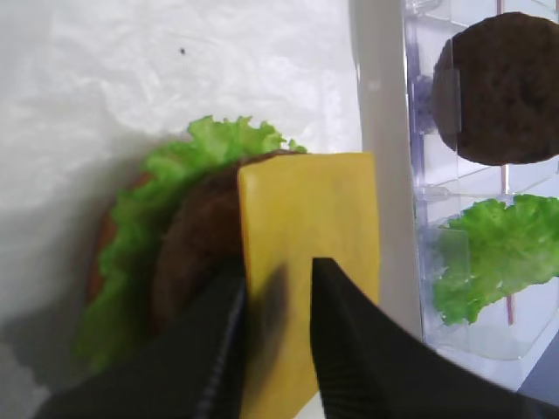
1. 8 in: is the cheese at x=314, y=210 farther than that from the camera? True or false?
False.
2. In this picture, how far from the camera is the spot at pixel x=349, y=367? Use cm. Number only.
7.2
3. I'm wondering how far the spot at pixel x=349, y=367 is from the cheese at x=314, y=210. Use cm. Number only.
6.9
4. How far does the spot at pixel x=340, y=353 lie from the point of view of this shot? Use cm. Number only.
8.1
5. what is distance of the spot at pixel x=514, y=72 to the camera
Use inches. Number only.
9.7
